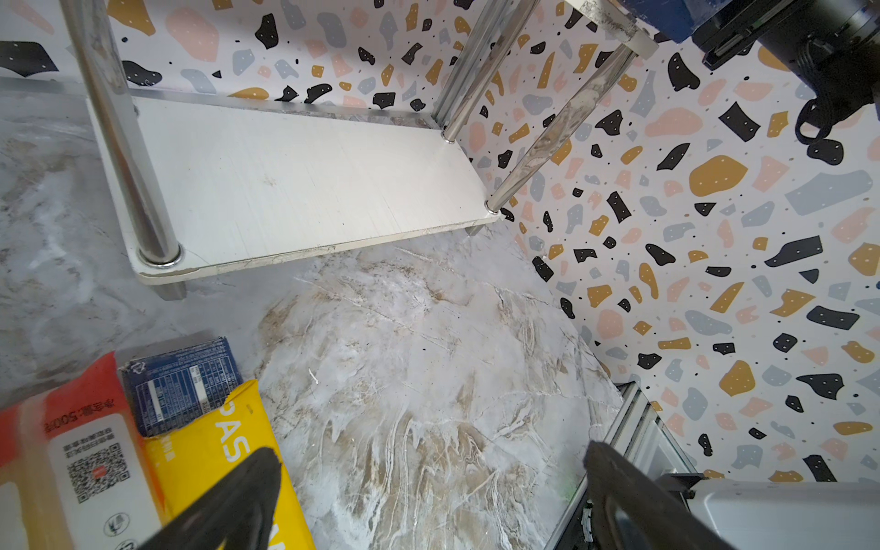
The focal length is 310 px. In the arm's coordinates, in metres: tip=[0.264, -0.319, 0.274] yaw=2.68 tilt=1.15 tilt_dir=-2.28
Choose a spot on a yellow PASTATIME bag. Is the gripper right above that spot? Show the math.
Yellow PASTATIME bag: pixel (194, 455)
Where the gripper would land: (300, 505)
Offset right in the picture ≈ -0.082 m
Offset up in the picture ≈ 0.027 m
Picture right, in the arm's axes = (cos(yaw), sin(yaw)) = (cos(2.68), sin(2.68)) = (-0.895, 0.445)
Picture up, in the arm's axes = (-sin(yaw), cos(yaw)) = (-0.445, -0.895)
Move = offset right * picture right + offset up * picture up = -0.082 * (-0.895, 0.445) + 0.027 * (-0.445, -0.895) = (0.061, -0.061) m
New position = tip + move = (0.264, -0.319) + (0.061, -0.061) = (0.325, -0.380) m
Length of the move = sqrt(0.061^2 + (-0.061)^2) = 0.086 m
Lined up (within 0.02 m)? 0.086 >= 0.02, so no
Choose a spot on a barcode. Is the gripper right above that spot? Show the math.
Barcode: pixel (99, 470)
Where the gripper would land: (300, 505)
Offset right in the picture ≈ -0.126 m
Offset up in the picture ≈ 0.015 m
Picture right, in the arm's axes = (cos(yaw), sin(yaw)) = (cos(2.68), sin(2.68)) = (-0.895, 0.445)
Picture up, in the arm's axes = (-sin(yaw), cos(yaw)) = (-0.445, -0.895)
Move = offset right * picture right + offset up * picture up = -0.126 * (-0.895, 0.445) + 0.015 * (-0.445, -0.895) = (0.106, -0.069) m
New position = tip + move = (0.264, -0.319) + (0.106, -0.069) = (0.370, -0.388) m
Length of the move = sqrt(0.106^2 + (-0.069)^2) = 0.126 m
Lined up (within 0.02 m)? 0.126 >= 0.02, so no
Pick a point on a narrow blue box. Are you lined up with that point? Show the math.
Narrow blue box: pixel (178, 384)
Where the gripper would land: (300, 505)
Offset right in the picture ≈ -0.112 m
Offset up in the picture ≈ 0.077 m
Picture right, in the arm's axes = (cos(yaw), sin(yaw)) = (cos(2.68), sin(2.68)) = (-0.895, 0.445)
Picture up, in the arm's axes = (-sin(yaw), cos(yaw)) = (-0.445, -0.895)
Move = offset right * picture right + offset up * picture up = -0.112 * (-0.895, 0.445) + 0.077 * (-0.445, -0.895) = (0.066, -0.119) m
New position = tip + move = (0.264, -0.319) + (0.066, -0.119) = (0.330, -0.438) m
Length of the move = sqrt(0.066^2 + (-0.119)^2) = 0.136 m
Lined up (within 0.02 m)? 0.136 >= 0.02, so no
